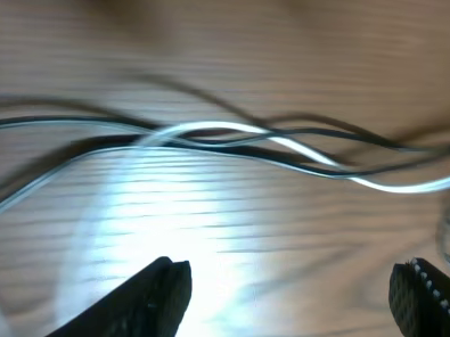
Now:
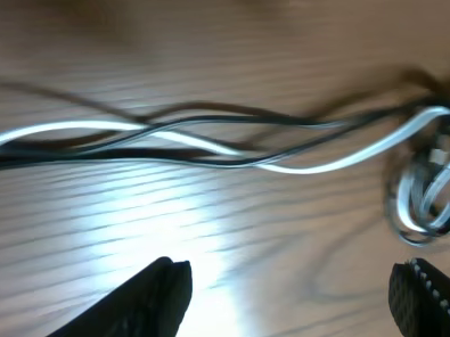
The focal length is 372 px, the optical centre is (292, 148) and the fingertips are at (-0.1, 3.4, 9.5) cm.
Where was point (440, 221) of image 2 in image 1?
out of view
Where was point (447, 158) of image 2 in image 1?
out of view
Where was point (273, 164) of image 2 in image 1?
[363, 179]
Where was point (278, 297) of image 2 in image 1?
[331, 300]
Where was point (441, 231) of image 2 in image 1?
out of view
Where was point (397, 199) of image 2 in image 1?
out of view
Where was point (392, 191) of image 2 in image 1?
[449, 218]
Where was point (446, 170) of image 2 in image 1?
out of view
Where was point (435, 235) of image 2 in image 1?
out of view
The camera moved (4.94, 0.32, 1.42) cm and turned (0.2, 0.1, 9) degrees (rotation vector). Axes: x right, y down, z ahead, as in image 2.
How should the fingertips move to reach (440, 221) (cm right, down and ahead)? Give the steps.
Match in image 1: out of view, so can't triangulate
Estimated depth ≈ 26.2 cm
Right of the camera = (x - centre x) × depth / focal length = (440 - 292) × 26.2 / 372 = 10.4 cm
Down from the camera = (y - centre y) × depth / focal length = (221 - 148) × 26.2 / 372 = 5.1 cm
From the fingertips = (right, down, depth) - fingertips = (10.4, 5.1, 26.2) - (-0.1, 3.4, 9.5) = (10.5, 1.7, 16.7) cm
Between the fingers? no
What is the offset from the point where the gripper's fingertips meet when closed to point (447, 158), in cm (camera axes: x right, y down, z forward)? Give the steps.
Match in image 1: out of view, so can't triangulate
Estimated depth ≈ 24.3 cm
Right of the camera = (x - centre x) × depth / focal length = (447 - 292) × 24.3 / 372 = 10.1 cm
Down from the camera = (y - centre y) × depth / focal length = (158 - 148) × 24.3 / 372 = 0.7 cm
From the fingertips = (right, down, depth) - fingertips = (10.1, 0.7, 24.3) - (-0.1, 3.4, 9.5) = (10.2, -2.7, 14.8) cm
Between the fingers? no
